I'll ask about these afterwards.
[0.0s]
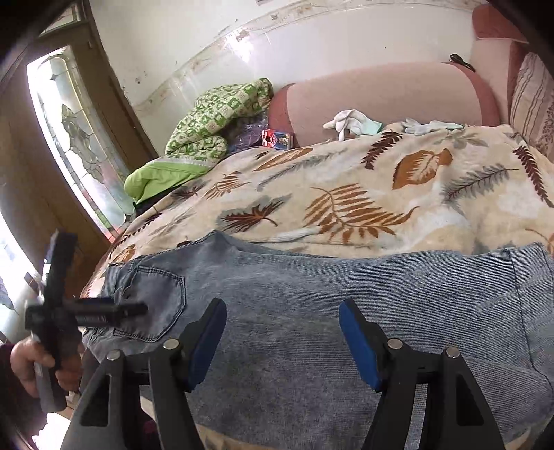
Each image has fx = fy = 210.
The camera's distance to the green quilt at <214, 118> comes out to 617 millimeters.
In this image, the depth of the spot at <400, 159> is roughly 328 millimeters.
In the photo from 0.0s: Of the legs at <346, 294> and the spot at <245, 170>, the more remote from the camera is the spot at <245, 170>.
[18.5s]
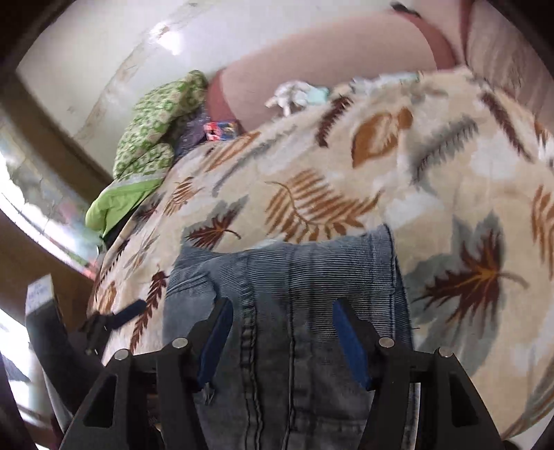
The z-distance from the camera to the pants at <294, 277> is 146 millimeters.
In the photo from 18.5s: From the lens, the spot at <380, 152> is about 256 millimeters away.
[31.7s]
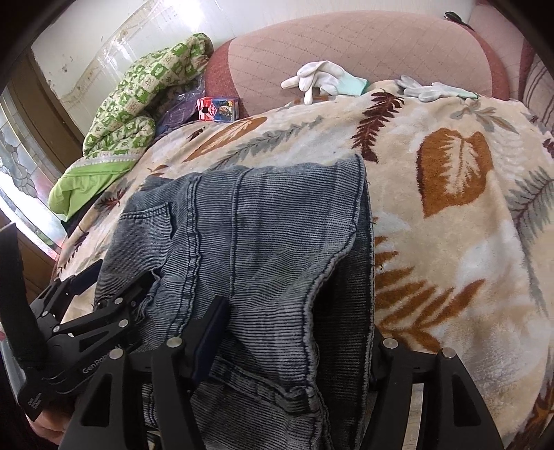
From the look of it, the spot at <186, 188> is 146 millimeters from the camera.
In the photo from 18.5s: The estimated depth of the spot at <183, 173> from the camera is 552 millimeters.
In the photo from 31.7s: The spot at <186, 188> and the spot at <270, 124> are 232 millimeters apart.
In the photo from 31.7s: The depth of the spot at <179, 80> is 397 millimeters.
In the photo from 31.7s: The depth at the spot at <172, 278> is 140 millimeters.
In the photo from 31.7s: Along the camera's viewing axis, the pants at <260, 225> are 117 millimeters out.
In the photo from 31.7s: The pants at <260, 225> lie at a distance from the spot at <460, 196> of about 172 millimeters.
